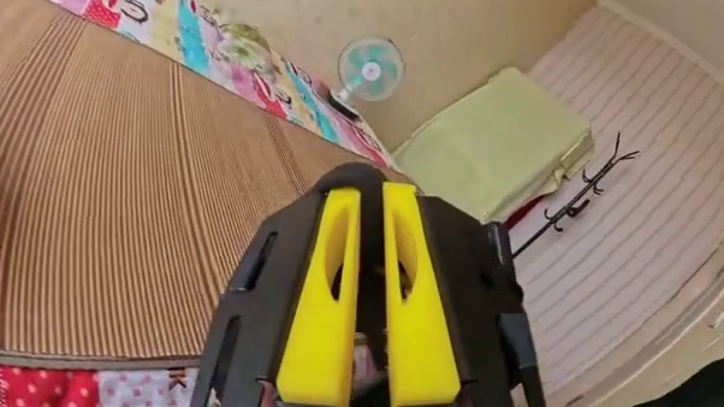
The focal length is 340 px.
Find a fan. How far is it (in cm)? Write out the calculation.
Location: (371, 68)
Opposite edges: (338, 69), (403, 69)
Span in pixels = 403 - 338 = 65 px
Actual span ≈ 37.7 cm
Depth = focal length * actual span / span in pixels = 340 * 37.7 / 65 = 197.2 cm
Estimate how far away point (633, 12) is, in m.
2.465
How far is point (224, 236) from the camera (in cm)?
58.8
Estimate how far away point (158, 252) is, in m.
0.447
